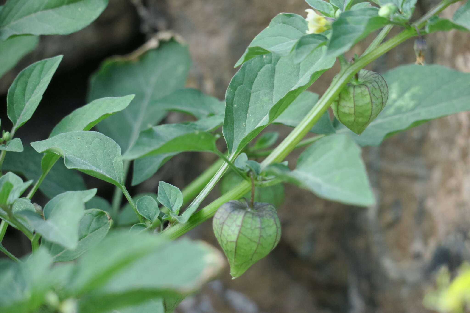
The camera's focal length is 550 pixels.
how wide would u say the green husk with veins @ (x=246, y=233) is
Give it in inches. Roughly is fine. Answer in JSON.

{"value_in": 1}

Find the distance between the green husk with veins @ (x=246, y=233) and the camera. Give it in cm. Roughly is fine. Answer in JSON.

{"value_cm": 20}

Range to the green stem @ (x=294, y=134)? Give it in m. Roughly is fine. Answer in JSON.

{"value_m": 0.21}

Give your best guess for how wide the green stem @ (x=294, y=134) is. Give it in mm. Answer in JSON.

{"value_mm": 5}

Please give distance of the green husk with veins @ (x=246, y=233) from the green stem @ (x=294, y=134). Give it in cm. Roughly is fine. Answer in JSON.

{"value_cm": 4}

